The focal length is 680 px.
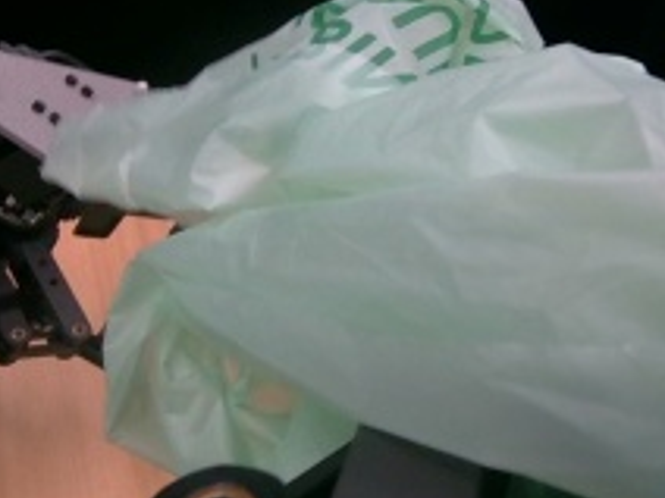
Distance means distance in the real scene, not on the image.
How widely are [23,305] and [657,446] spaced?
0.944 ft

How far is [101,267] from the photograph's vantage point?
51.0 centimetres

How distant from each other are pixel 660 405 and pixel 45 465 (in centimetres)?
40.5

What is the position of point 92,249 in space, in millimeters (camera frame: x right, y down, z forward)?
(-168, -1, 524)

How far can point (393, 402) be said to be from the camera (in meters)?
0.070

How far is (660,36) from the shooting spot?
1407mm

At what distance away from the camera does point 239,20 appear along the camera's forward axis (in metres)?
1.110

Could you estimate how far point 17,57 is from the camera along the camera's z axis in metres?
0.286

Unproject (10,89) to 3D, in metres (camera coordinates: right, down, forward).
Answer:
(-0.120, -0.062, 0.280)

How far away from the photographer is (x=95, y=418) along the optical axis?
1.404 feet

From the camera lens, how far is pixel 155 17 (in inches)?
42.00

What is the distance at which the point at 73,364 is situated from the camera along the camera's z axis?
1.487ft

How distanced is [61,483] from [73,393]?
0.058 m

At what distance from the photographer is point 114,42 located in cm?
107.2

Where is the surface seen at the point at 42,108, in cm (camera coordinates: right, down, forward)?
(-11.2, -5.6, 28.7)

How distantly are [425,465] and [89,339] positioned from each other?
270mm
